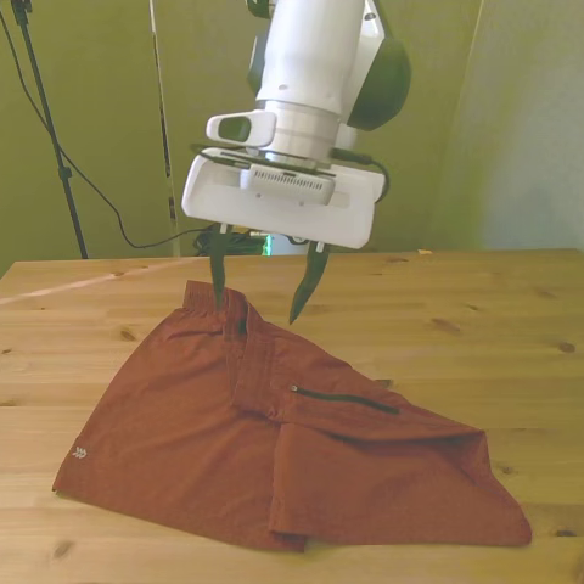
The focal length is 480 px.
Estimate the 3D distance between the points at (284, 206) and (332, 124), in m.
0.091
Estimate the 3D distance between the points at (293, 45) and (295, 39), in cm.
0.5
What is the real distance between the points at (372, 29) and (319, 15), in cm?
19.0
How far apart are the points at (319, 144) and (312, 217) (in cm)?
7.4
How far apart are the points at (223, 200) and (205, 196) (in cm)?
1.9
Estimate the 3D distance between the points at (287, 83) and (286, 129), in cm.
4.2
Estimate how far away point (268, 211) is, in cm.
49.5
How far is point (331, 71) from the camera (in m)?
0.440
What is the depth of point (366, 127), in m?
0.552
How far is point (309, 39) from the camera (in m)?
0.428
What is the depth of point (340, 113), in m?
0.467
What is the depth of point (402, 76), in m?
0.516
